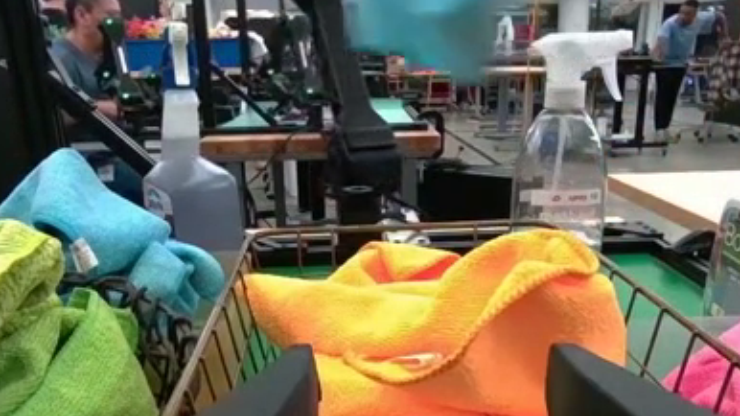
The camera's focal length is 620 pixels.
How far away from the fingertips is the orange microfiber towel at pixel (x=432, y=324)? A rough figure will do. Approx. 20 cm
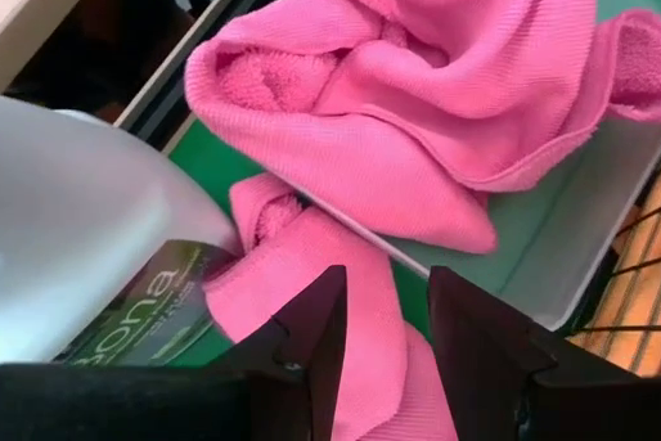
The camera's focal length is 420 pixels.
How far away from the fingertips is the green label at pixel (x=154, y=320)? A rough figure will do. Approx. 9 cm
